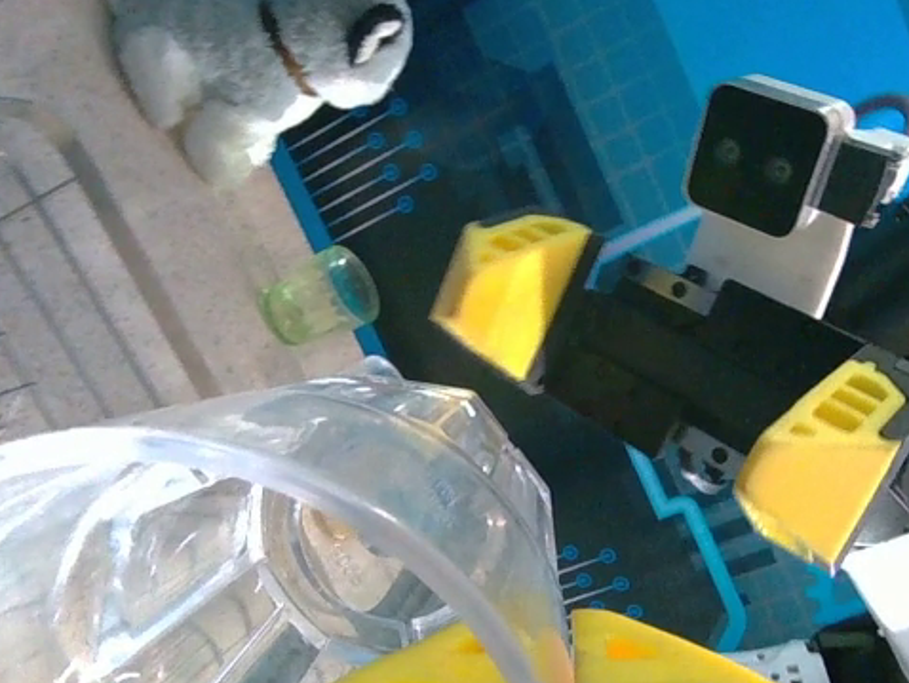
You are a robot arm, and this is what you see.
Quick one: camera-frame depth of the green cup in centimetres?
63.6 cm
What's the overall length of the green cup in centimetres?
9.7 cm
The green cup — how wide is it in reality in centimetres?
6.0 cm
